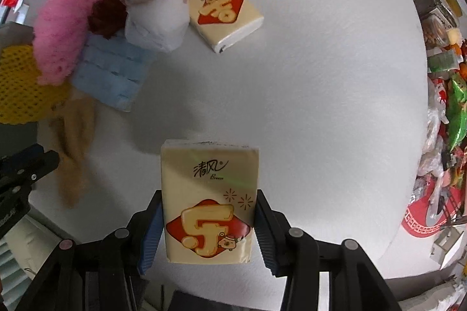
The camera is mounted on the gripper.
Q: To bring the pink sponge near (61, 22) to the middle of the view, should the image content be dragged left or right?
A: Right
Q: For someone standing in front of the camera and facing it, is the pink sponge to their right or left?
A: Right
